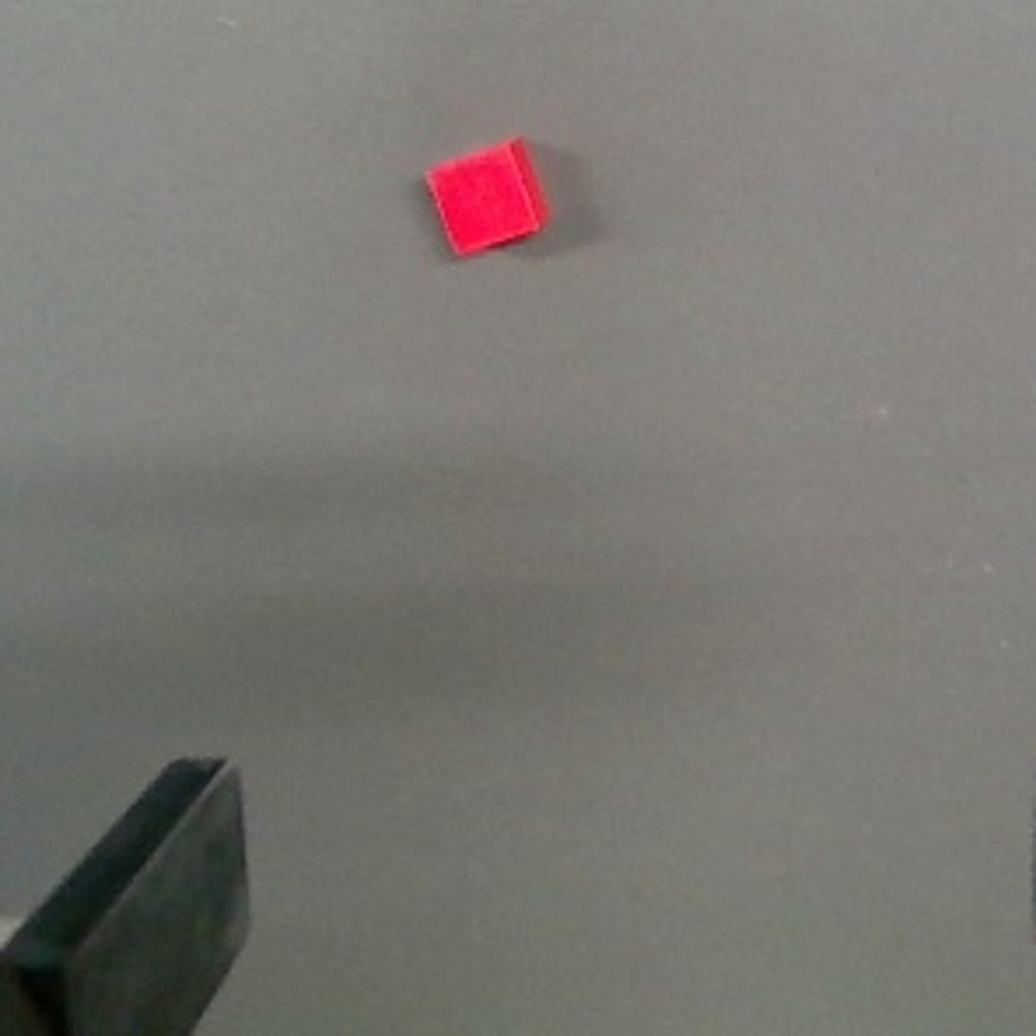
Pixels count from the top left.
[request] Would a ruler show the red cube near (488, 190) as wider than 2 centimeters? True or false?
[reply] True
